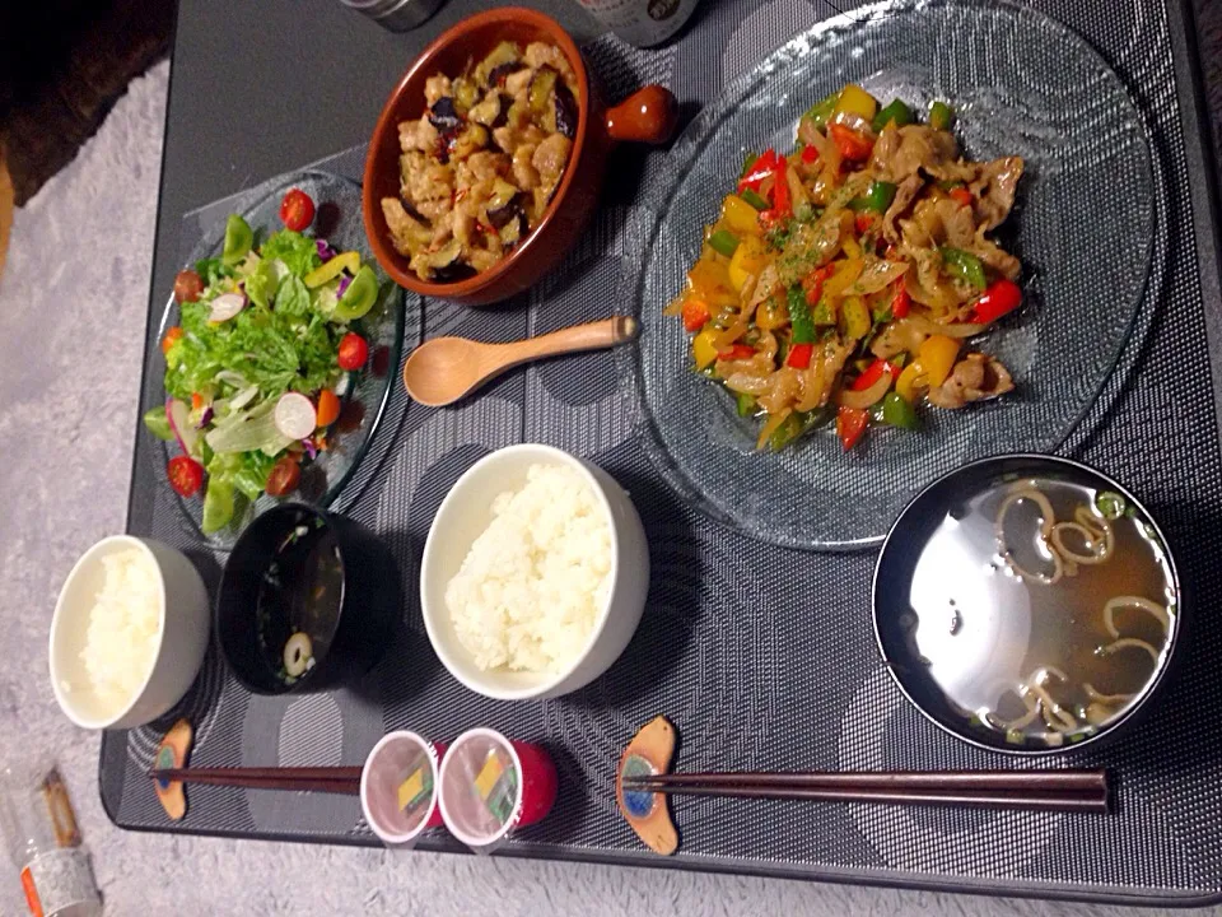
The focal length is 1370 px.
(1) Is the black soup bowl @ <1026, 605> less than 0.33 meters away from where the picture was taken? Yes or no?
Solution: No.
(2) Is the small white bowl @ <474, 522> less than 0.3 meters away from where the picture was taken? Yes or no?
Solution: No.
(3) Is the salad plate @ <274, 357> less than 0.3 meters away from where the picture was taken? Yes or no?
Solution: No.
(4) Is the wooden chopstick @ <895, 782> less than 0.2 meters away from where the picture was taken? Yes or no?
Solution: No.
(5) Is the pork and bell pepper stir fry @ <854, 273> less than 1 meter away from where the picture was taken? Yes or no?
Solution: Yes.
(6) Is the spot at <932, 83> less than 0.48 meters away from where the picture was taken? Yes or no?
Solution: No.
